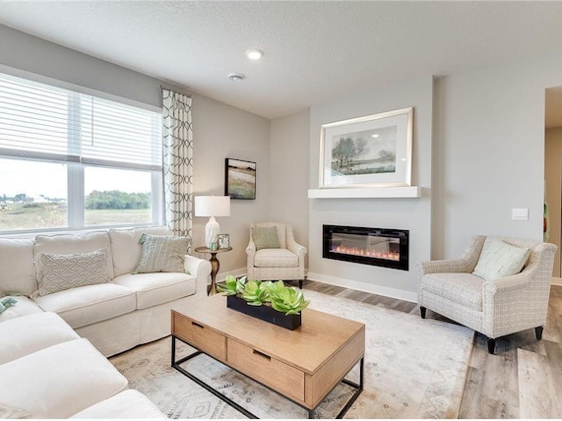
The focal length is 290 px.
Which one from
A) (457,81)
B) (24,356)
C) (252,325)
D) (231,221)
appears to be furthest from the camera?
(231,221)

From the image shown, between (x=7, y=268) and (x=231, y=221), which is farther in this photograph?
(x=231, y=221)

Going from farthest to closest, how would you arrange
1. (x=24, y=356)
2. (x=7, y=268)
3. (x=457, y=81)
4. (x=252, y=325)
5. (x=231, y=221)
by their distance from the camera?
(x=231, y=221)
(x=457, y=81)
(x=7, y=268)
(x=252, y=325)
(x=24, y=356)

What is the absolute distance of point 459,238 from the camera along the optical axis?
347 centimetres

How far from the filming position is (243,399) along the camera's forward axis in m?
1.74

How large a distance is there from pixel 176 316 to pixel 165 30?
235cm

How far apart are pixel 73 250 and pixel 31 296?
1.46 feet

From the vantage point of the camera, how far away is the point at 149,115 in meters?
3.48

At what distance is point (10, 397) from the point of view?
97 cm

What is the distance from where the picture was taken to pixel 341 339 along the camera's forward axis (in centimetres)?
160

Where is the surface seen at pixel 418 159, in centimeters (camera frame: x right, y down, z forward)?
(165, -61, 354)

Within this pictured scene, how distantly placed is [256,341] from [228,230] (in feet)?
9.80

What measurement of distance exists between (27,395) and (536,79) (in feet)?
14.7

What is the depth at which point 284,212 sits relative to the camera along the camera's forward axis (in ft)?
16.3

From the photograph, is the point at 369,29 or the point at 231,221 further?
the point at 231,221

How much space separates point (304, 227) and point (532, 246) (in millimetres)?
2796

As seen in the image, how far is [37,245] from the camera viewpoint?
2320 mm

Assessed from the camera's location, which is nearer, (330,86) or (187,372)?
(187,372)

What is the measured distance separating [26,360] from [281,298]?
122 cm

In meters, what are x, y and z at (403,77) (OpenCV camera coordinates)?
(1.44, -1.57, 3.48)

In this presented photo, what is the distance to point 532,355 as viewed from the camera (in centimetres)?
231

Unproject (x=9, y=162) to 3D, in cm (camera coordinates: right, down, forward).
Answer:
(-241, -42, 251)

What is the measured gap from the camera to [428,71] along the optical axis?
334cm
